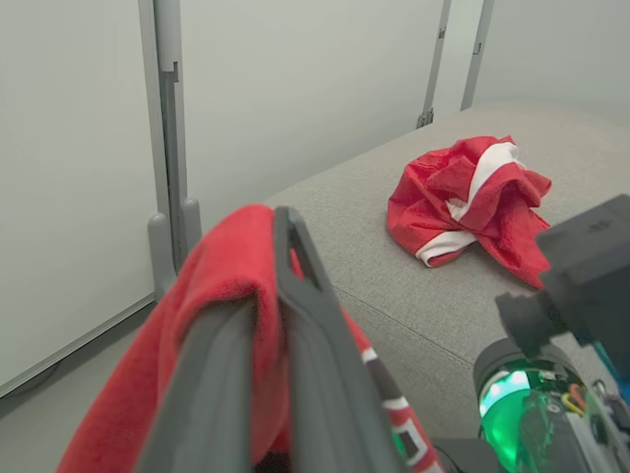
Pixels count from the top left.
Input: I want to know how far point [48, 197] is from the camera.
Output: about 23.8 inches
Input: I want to know how far point [552, 73] is from the camera.
Output: about 48.6 inches
Input: I want to know how far point [562, 108] is from the camera.
Output: about 45.1 inches
Input: I want to know how far point [180, 208] is from the camera.
Output: about 32.8 inches
Input: I want to know how far point [40, 451] is from the camera.
Output: about 26.0 inches
